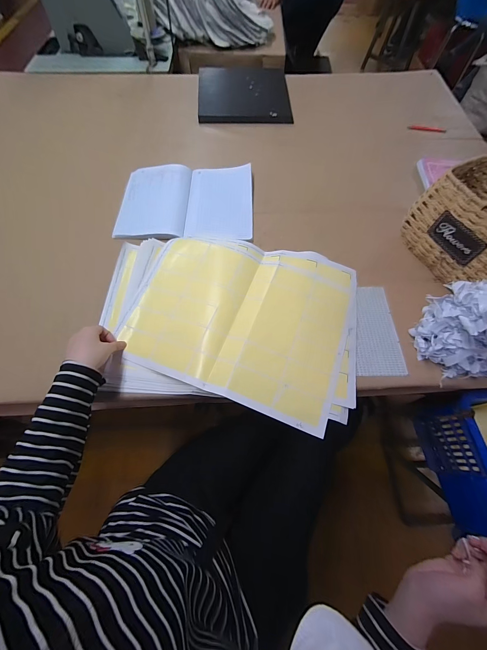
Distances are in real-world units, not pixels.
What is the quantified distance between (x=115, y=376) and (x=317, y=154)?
2.867 ft

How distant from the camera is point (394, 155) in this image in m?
0.839

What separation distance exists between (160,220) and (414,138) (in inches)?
32.74

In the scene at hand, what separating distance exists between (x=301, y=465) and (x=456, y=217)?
0.579 m

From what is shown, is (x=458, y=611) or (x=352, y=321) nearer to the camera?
(x=458, y=611)

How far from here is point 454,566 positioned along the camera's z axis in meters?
0.332

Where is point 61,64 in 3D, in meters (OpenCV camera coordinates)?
(-0.673, -0.964, 1.000)

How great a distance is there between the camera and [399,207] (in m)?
0.777

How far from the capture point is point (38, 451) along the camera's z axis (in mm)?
352

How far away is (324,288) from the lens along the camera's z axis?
56.8 centimetres

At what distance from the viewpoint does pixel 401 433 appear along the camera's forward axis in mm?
1102

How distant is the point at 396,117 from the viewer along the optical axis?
35.80 inches

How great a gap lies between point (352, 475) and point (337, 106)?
1.382 m

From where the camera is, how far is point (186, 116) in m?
0.846

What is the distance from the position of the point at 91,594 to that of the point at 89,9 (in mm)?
1560

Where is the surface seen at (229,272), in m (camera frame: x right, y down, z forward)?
(-0.030, -0.112, 0.579)

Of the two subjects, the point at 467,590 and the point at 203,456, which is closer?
the point at 467,590

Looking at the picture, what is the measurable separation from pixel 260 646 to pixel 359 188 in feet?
3.430

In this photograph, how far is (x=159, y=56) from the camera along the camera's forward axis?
1006 millimetres

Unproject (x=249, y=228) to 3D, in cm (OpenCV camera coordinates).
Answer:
(1.6, -24.0, 66.9)

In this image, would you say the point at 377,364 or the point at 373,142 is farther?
the point at 373,142

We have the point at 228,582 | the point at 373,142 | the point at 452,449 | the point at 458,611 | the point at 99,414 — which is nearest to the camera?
the point at 458,611

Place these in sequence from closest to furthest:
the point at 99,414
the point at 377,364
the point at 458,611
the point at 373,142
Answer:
1. the point at 458,611
2. the point at 377,364
3. the point at 373,142
4. the point at 99,414
